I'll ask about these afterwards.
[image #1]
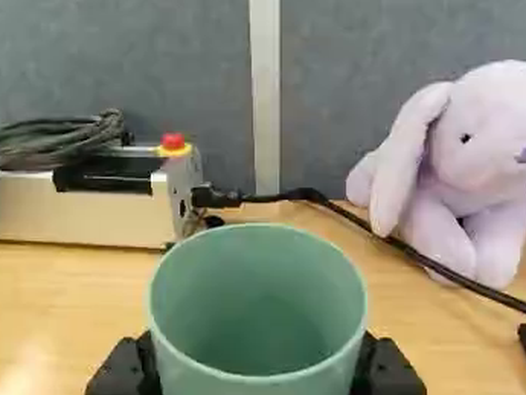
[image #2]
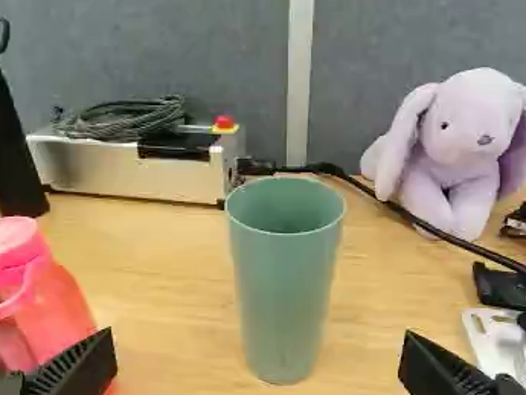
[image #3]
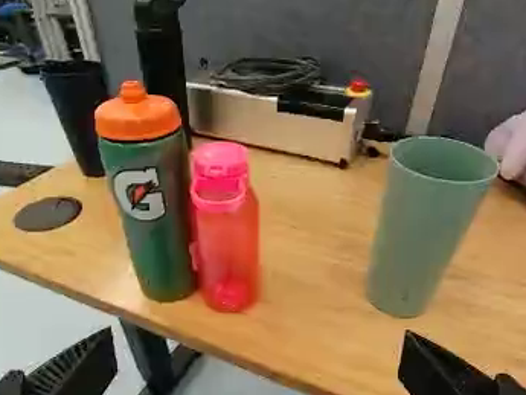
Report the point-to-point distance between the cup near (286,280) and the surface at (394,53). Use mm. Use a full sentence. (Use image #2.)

Between the cup near (286,280) and the surface at (394,53), the distance is 544 millimeters.

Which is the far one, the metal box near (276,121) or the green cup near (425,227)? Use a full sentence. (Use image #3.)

From the camera's viewpoint, the farther of the metal box near (276,121) and the green cup near (425,227) is the metal box.

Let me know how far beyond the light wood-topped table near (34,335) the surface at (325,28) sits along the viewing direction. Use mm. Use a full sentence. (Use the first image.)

How much farther the surface at (325,28) is than the light wood-topped table near (34,335) from the camera: 213 millimeters.

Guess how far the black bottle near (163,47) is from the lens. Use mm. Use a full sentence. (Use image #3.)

The black bottle near (163,47) appears at a camera distance of 588 millimeters.

